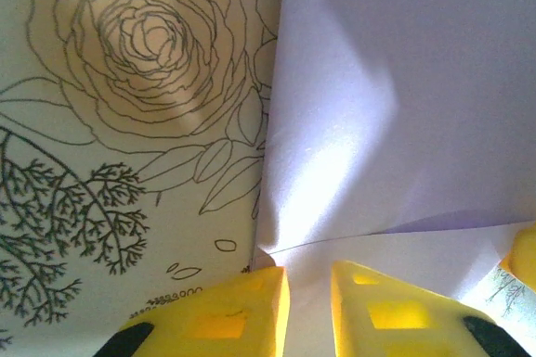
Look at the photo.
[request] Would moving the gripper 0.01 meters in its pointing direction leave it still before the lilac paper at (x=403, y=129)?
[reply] yes
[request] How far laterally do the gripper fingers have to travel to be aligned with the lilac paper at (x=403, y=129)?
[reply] My estimate is 2.7 centimeters right.
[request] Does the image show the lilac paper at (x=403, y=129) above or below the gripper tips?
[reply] In the image, the lilac paper at (x=403, y=129) is above the gripper tips.
